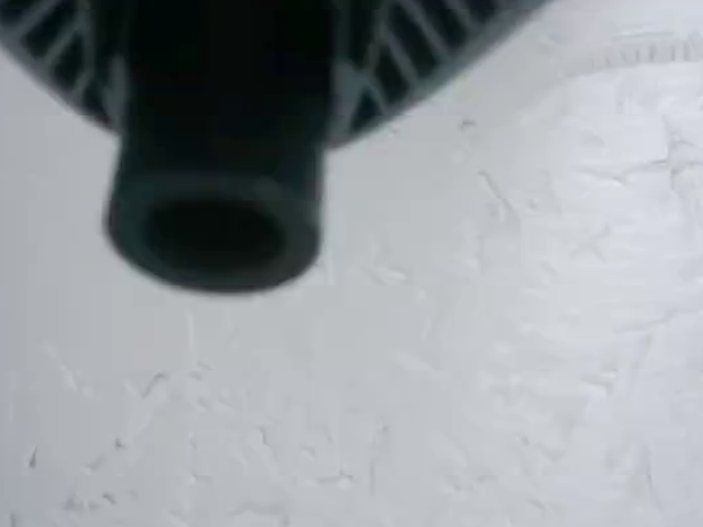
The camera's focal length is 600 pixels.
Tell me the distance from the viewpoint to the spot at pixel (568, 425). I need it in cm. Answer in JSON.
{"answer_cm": 25.7}
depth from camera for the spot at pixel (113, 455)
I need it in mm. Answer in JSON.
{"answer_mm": 286}
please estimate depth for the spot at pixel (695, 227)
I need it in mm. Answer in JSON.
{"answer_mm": 247}
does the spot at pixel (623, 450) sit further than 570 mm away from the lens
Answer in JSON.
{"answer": false}
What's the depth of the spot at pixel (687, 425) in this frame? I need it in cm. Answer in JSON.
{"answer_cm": 25.0}
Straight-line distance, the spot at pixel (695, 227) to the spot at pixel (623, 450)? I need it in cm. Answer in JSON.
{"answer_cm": 9.7}
